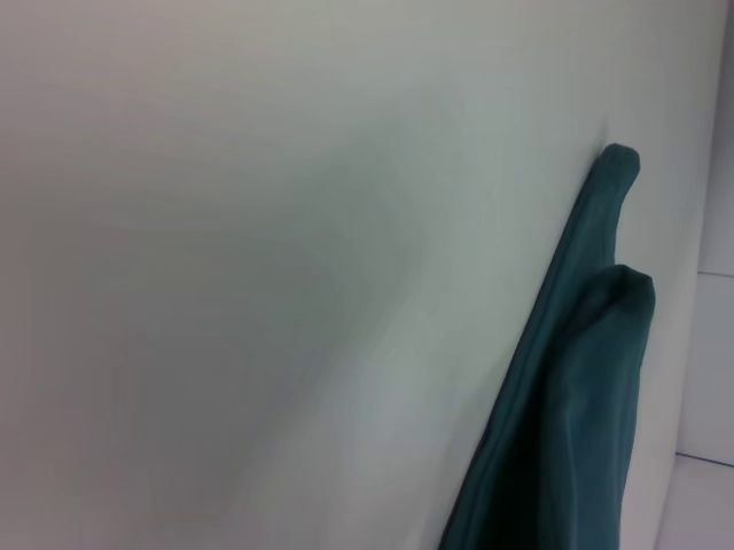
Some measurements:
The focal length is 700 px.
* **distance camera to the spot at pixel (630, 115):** 373 mm
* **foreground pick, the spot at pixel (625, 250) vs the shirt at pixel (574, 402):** the shirt at pixel (574, 402)
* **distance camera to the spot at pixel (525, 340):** 251 mm
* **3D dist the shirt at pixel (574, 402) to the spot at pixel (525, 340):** 27 mm
